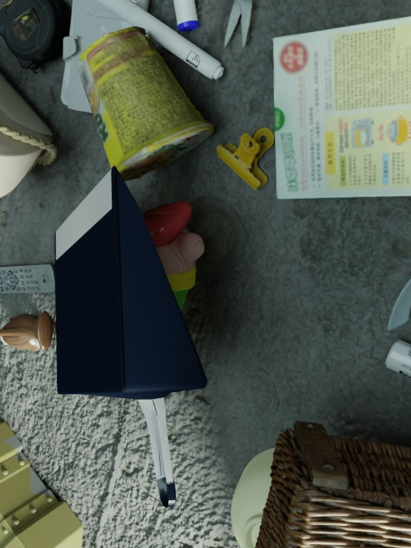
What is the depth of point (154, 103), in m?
0.556
